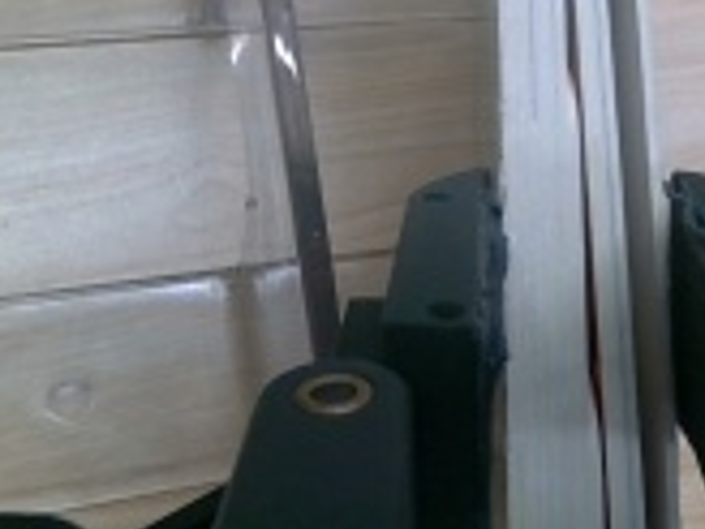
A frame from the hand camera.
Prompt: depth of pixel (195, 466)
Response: Approximately 21.3 centimeters.

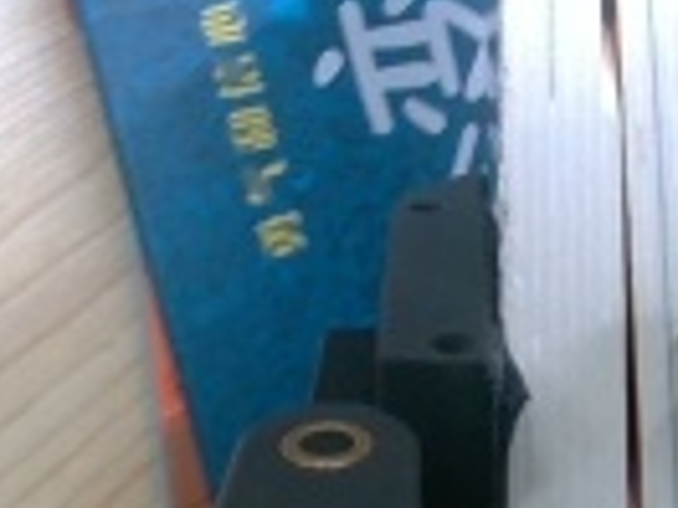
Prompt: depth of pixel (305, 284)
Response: Approximately 19.1 centimeters.

